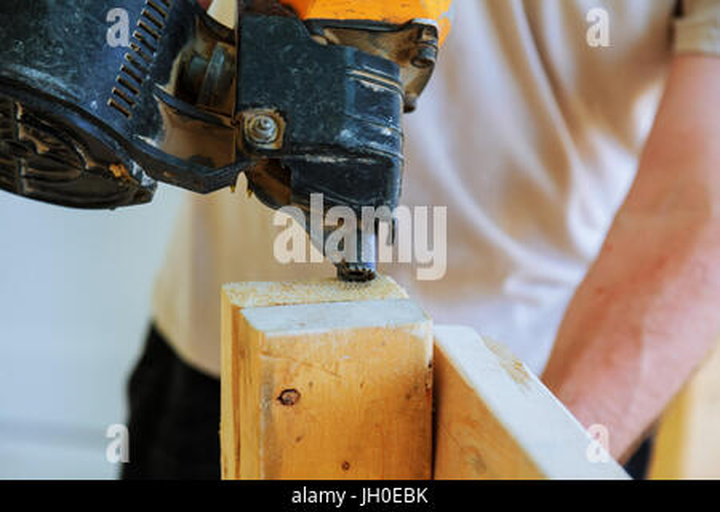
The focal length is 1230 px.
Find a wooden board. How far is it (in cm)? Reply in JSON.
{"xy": [325, 381], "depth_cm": 58.4}
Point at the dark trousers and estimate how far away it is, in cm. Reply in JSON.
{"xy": [194, 418], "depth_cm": 94.2}
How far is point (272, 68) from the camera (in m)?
0.592
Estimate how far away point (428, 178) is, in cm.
85.3
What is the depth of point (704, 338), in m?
0.754
